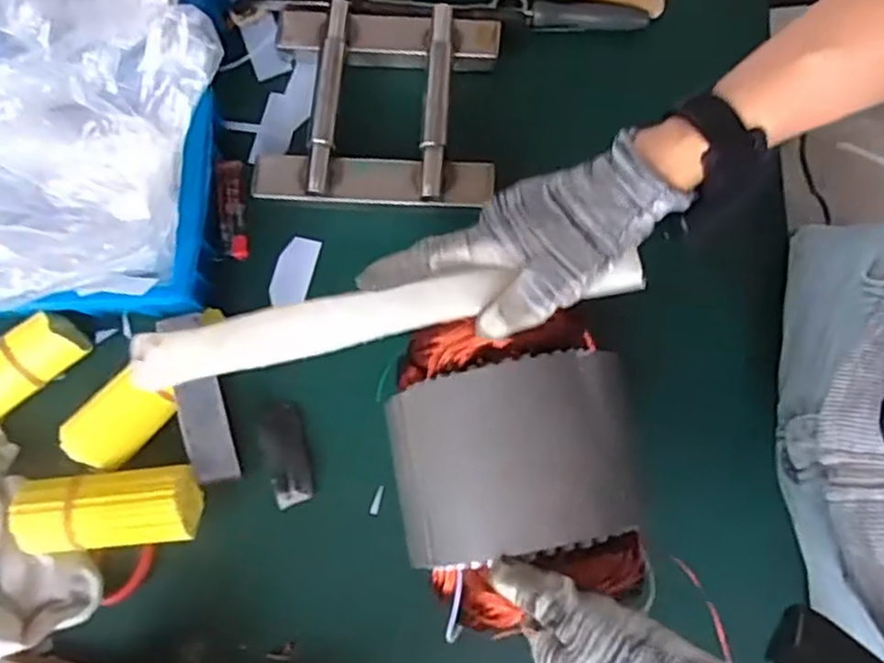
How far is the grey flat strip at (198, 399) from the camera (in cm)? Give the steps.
Edge pixels: (187, 314), (219, 483)
True size ≈ 12.7 cm
Apparent size = √((219 − 187)² + (483 − 314)²) = 172 px
Focal length ≈ 730 px
Distance = focal length × true size ÷ apparent size = 730 × 12.7 ÷ 172 = 53.9 cm
